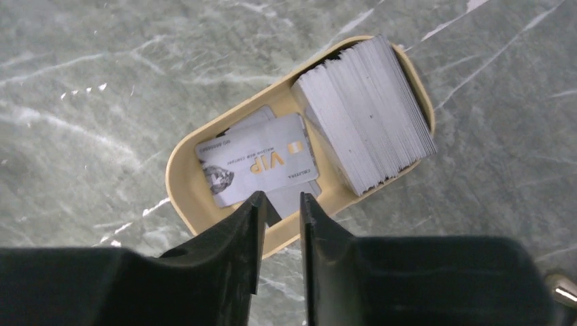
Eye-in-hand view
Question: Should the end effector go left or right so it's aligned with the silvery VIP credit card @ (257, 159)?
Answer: Left.

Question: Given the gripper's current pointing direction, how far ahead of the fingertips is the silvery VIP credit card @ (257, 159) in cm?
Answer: Roughly 7.4 cm.

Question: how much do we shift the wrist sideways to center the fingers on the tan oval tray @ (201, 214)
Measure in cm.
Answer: 6.7 cm left.

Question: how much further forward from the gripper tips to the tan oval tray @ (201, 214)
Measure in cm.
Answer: Roughly 3.5 cm.

